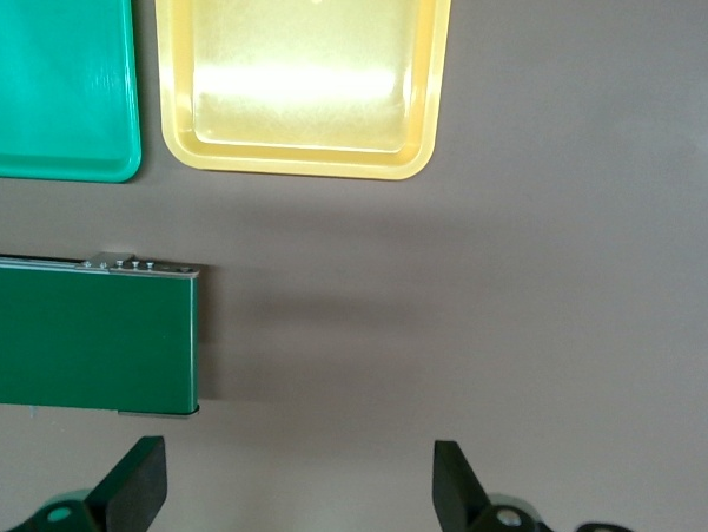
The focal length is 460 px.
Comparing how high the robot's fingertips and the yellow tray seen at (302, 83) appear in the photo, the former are lower.
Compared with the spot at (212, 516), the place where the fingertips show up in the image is higher.
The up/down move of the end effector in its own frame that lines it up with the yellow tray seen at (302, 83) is 22.6 cm up.
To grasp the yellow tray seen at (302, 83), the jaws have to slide left.
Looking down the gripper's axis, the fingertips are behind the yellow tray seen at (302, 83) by 31.7 cm.
